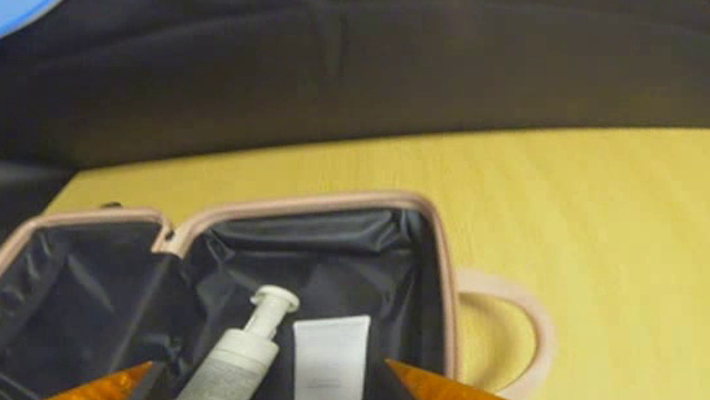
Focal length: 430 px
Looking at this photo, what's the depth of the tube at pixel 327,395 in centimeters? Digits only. 24.0
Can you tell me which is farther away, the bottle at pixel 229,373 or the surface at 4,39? surface at 4,39
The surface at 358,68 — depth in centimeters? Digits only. 40.9
